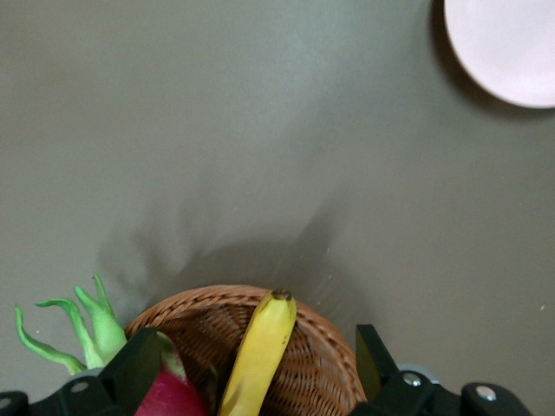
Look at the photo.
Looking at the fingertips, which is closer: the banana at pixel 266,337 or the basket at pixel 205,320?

The banana.

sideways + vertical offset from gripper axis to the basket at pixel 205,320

6.3 cm to the left and 7.3 cm down.

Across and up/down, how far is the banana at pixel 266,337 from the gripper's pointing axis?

0.2 cm to the right and 4.6 cm down.

